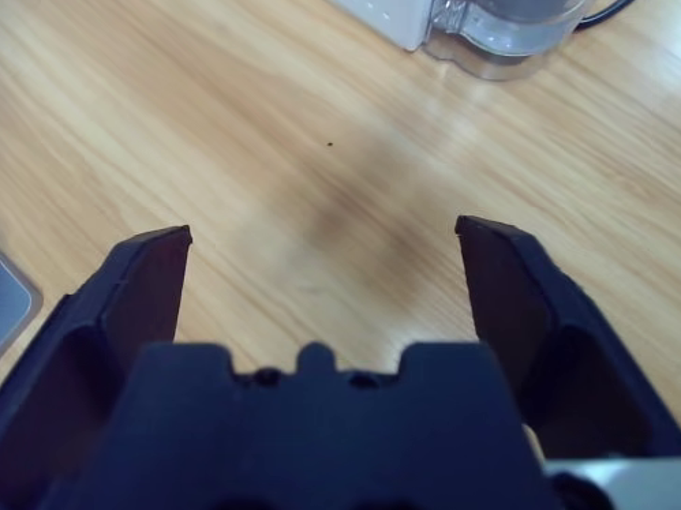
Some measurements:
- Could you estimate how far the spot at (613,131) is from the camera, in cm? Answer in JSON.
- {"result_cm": 23.9}
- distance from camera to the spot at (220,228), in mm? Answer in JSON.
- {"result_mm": 249}
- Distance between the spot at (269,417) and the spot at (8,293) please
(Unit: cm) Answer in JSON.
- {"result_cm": 28.4}
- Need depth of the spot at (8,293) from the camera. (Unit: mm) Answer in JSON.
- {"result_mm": 247}
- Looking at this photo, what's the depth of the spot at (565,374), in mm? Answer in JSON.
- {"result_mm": 77}
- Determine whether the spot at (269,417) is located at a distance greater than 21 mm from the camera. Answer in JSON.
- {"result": true}
